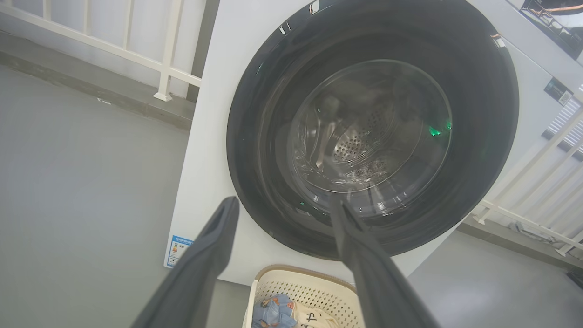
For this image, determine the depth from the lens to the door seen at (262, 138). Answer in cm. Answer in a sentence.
From the lens, the door seen at (262, 138) is about 37 cm away.
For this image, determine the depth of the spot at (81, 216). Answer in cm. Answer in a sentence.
From the lens, the spot at (81, 216) is about 57 cm away.
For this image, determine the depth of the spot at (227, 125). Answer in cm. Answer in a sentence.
From the lens, the spot at (227, 125) is about 35 cm away.
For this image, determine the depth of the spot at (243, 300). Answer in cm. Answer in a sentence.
From the lens, the spot at (243, 300) is about 55 cm away.
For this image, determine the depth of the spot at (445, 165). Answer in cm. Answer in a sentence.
From the lens, the spot at (445, 165) is about 41 cm away.
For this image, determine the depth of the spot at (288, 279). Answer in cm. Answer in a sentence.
From the lens, the spot at (288, 279) is about 53 cm away.
